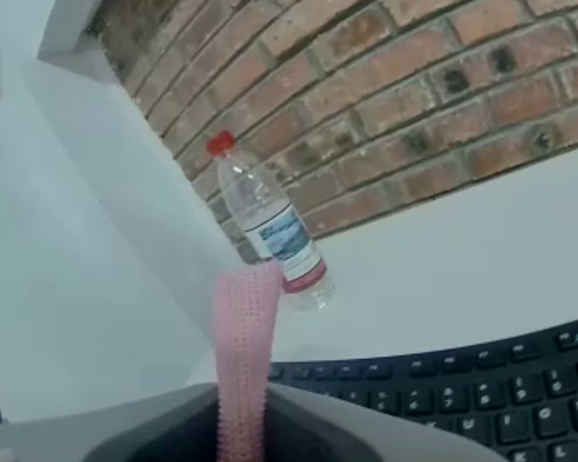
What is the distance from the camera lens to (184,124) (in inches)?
18.81

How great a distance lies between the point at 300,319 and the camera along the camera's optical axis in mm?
297

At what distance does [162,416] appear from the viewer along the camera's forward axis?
56 millimetres

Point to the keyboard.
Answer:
(560, 402)

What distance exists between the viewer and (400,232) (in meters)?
0.36

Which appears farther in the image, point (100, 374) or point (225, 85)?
point (225, 85)

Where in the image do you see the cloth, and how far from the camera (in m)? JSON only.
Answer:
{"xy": [244, 392], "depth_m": 0.074}

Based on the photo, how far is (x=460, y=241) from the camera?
268 millimetres

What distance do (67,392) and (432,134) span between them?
684 millimetres

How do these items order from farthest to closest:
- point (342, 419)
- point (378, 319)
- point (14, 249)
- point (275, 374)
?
point (14, 249) → point (378, 319) → point (275, 374) → point (342, 419)

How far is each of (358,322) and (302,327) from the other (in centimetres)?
6.9

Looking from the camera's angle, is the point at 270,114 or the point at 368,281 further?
the point at 270,114

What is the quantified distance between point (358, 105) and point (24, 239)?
0.57 metres

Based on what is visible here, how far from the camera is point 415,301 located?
229 millimetres

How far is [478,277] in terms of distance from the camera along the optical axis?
0.682 feet

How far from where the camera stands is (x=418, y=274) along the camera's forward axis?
259 mm

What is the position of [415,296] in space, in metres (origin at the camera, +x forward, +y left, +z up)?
(0.234, -0.125, -0.060)

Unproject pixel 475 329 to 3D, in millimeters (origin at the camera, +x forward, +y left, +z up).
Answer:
(166, -145, -69)

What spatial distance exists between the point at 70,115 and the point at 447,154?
66.7 cm
